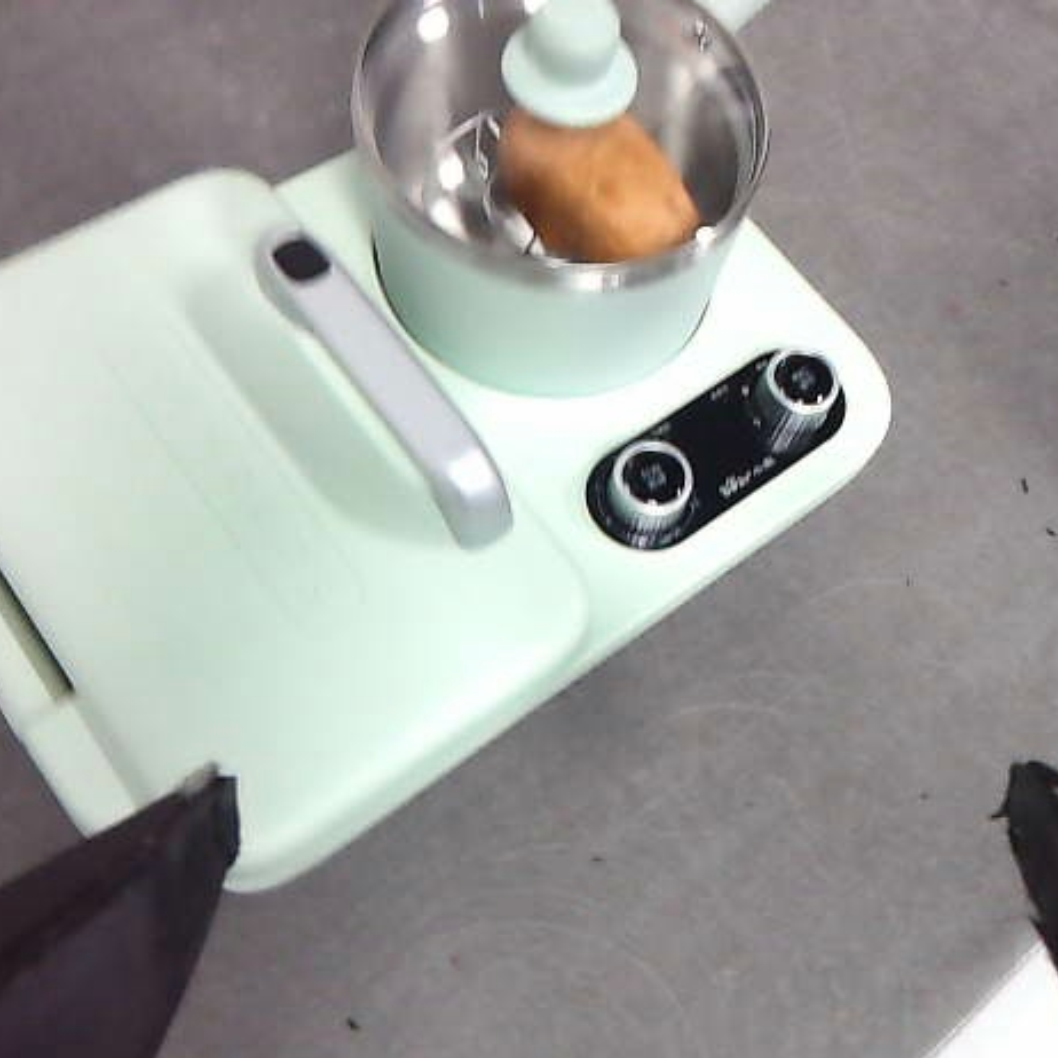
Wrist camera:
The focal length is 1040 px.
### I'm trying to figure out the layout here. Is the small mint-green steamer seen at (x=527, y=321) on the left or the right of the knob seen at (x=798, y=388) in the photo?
Left.

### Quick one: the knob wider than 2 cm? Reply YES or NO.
YES.

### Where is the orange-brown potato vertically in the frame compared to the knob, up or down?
Up.

